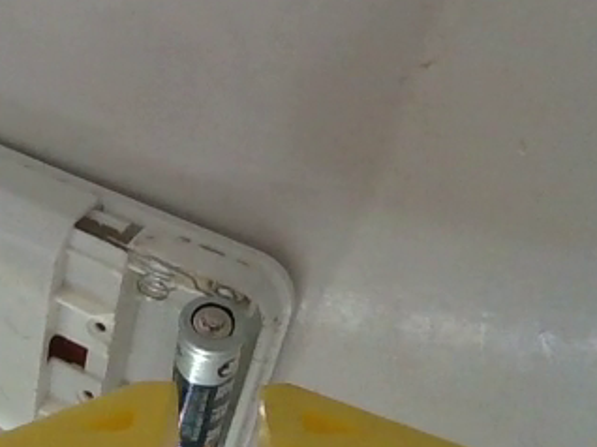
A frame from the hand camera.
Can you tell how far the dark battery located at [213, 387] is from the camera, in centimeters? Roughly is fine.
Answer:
12 cm
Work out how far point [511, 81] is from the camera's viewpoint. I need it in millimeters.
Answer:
102 mm
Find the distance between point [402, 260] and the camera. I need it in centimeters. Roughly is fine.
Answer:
12 cm
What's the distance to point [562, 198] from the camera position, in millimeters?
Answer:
108 mm
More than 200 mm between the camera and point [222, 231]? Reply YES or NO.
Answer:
NO
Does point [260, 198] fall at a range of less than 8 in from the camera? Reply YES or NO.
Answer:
YES
